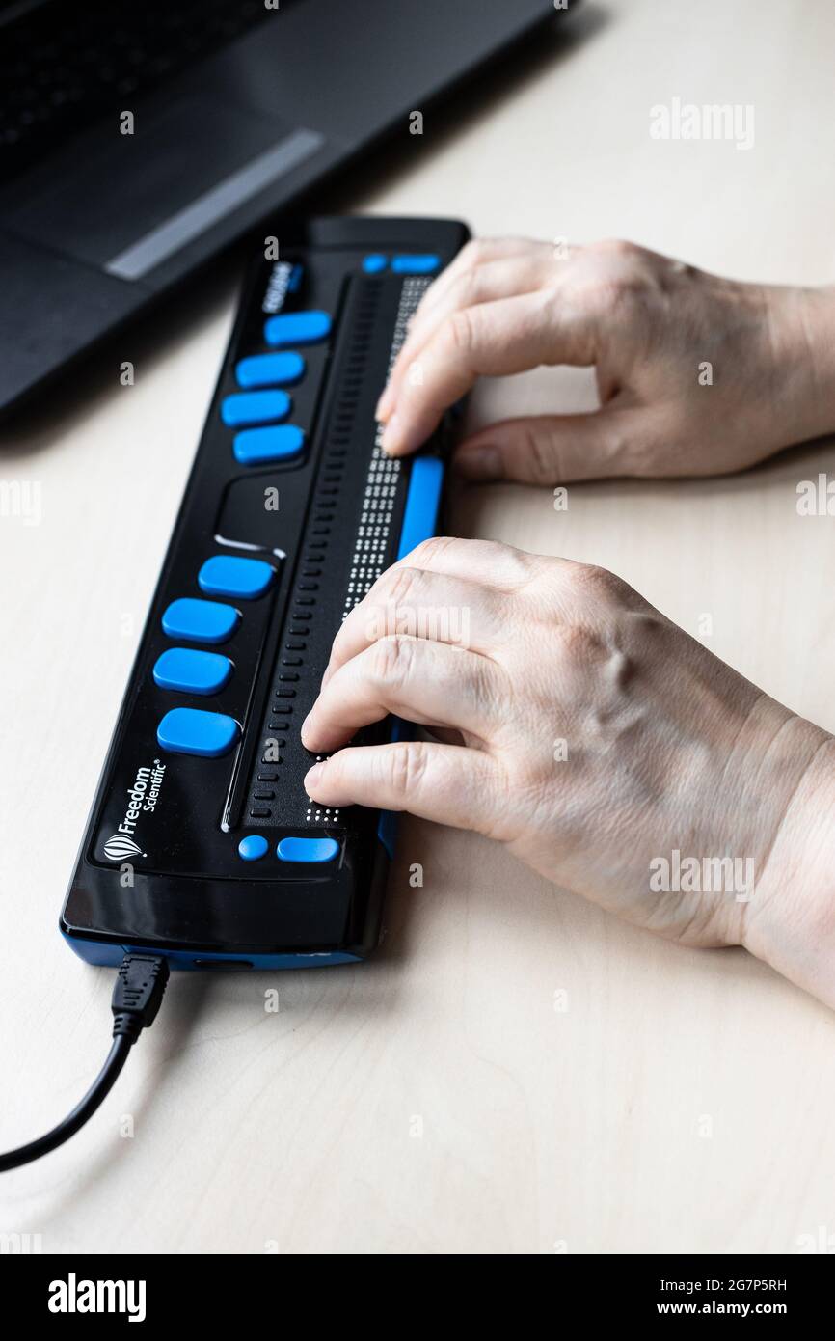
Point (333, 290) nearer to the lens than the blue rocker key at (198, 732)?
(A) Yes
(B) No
(B)
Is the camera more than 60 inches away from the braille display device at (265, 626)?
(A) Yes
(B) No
(B)
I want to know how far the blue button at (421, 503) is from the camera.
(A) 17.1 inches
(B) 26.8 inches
(B)
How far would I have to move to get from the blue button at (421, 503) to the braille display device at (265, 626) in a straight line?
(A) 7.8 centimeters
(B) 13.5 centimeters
(A)
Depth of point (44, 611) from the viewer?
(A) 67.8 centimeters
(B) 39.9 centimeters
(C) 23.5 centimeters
(A)
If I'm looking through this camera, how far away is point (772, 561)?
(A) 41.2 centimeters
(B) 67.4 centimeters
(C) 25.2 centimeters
(B)
